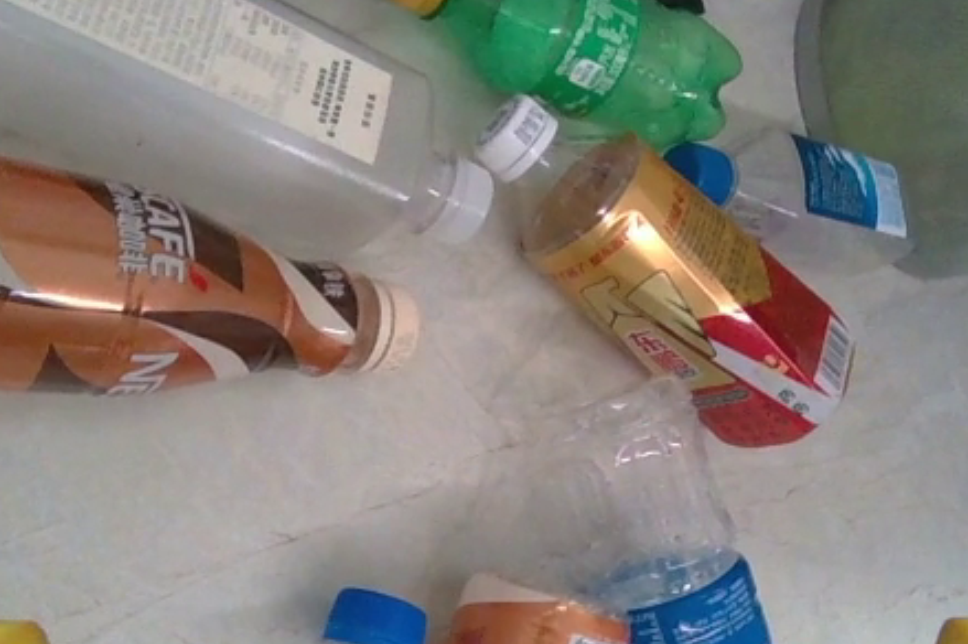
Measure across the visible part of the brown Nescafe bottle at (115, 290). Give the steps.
Actual span ≈ 5.4 cm
Edge pixels: (108, 392), (123, 183)
Apparent span = √((123 − 108)² + (392 − 183)²) = 210 px
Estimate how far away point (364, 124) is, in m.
0.262
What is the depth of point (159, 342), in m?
0.222
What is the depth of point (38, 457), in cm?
24.6
